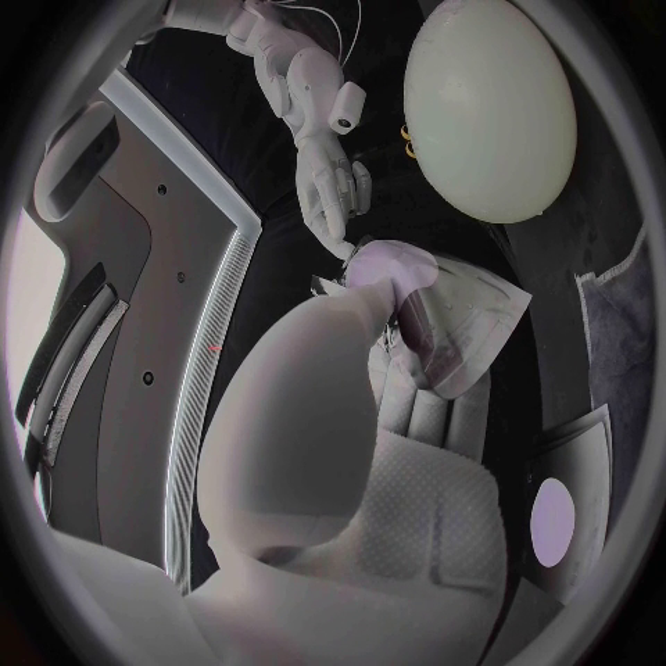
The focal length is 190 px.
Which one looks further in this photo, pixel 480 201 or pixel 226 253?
pixel 226 253

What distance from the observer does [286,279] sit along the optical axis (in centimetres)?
109.4

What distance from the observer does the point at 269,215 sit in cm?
147.1

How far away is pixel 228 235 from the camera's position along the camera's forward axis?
127.6 centimetres

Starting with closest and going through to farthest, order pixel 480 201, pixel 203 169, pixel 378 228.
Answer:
pixel 480 201 < pixel 378 228 < pixel 203 169

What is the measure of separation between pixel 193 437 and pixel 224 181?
1.58 m

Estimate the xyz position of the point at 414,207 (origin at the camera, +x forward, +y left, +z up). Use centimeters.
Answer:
(65.6, -31.4, 40.6)

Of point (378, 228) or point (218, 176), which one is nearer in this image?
point (378, 228)

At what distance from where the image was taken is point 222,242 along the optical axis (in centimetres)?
124.1

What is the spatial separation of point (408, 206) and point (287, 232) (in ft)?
2.87

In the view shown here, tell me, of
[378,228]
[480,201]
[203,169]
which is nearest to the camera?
[480,201]

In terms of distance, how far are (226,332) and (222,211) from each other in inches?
30.10

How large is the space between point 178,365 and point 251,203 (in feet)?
3.92

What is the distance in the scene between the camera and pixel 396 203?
717 millimetres

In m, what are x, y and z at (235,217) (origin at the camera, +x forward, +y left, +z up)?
(1.300, 0.816, 0.761)

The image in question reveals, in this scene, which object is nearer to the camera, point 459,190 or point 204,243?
point 459,190

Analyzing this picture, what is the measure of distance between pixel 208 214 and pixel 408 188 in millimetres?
1344

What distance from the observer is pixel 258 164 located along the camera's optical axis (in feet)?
3.55

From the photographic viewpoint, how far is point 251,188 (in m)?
1.26

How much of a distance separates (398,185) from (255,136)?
95.6 centimetres

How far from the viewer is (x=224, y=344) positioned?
1.29m

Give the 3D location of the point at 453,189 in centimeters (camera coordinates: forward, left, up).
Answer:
(12.2, -9.8, 9.7)

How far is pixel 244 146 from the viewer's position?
0.97 metres
